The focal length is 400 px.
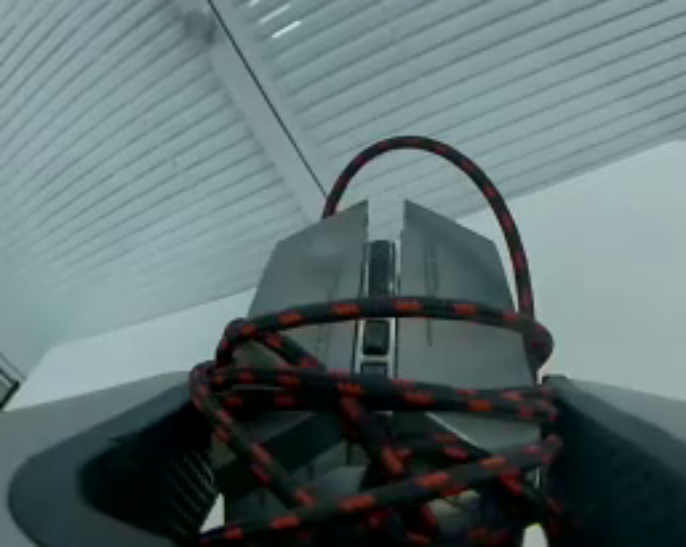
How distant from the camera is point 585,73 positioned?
1.143ft

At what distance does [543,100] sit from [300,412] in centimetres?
41.9

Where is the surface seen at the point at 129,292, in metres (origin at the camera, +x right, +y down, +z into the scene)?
(-0.372, 0.044, 0.680)

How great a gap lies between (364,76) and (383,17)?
2.60 inches

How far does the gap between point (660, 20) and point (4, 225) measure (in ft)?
3.506

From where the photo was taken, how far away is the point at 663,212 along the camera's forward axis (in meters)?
0.276

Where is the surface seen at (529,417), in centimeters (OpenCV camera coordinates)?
(4.3, 3.6, 9.1)

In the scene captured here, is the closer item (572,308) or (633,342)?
(633,342)

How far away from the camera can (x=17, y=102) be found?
1.576 ft

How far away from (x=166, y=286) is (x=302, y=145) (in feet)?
1.168

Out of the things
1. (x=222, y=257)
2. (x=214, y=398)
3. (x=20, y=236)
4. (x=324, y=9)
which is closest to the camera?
(x=214, y=398)

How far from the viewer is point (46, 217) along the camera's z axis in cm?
61.4

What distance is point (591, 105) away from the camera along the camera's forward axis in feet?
1.204

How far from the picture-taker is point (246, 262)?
582mm

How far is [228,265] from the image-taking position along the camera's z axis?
59.2 centimetres

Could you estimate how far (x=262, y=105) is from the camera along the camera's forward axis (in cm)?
42.4

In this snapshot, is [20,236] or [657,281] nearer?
[657,281]
